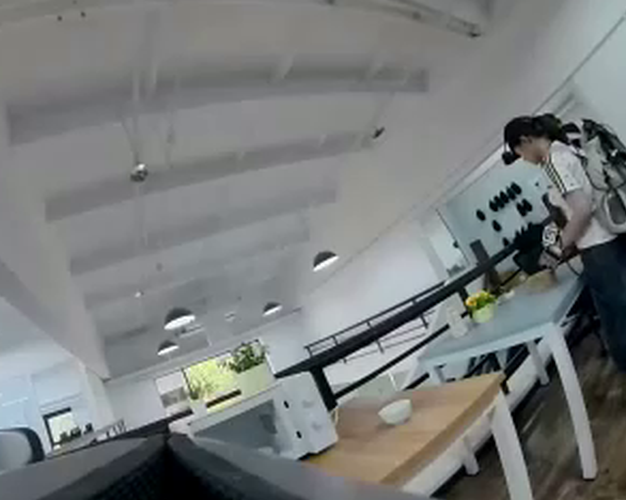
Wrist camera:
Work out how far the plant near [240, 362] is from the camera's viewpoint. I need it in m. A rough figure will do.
1.1m

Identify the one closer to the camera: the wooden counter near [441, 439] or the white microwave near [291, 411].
The wooden counter

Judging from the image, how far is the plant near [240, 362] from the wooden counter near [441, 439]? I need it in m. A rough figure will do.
0.7m

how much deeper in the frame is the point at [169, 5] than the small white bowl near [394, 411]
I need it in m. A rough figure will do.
0.9m

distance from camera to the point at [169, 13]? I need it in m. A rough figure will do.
2.1m

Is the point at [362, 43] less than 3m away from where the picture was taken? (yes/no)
No

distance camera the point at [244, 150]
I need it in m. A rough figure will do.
4.3m

